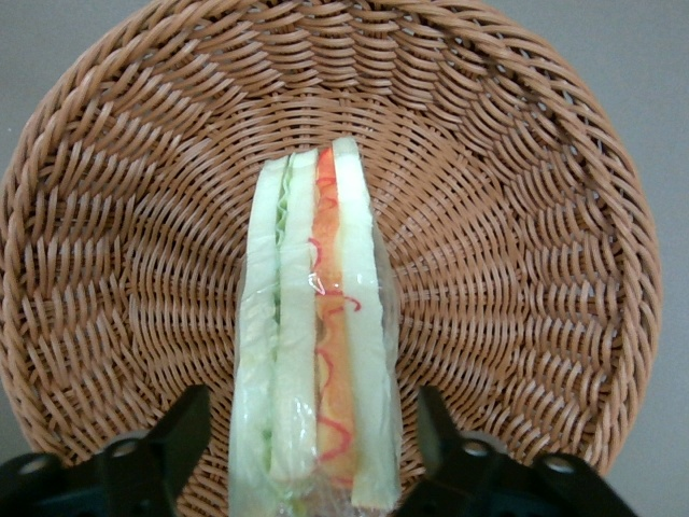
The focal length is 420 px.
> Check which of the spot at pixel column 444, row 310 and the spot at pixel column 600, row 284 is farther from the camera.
the spot at pixel column 444, row 310
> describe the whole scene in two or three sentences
A clear-wrapped sandwich with white bread, a green layer and an orange filling with red streaks lies in a round brown wicker basket. The basket sits on a plain grey surface. Two black gripper fingers reach in from the bottom corners, one on each side of the sandwich.
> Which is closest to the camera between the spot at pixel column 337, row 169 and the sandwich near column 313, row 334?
the sandwich near column 313, row 334
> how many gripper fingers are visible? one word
Two
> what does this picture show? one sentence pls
A plastic-wrapped sandwich in a round woven basket, seen from above with a black gripper at the bottom edge.
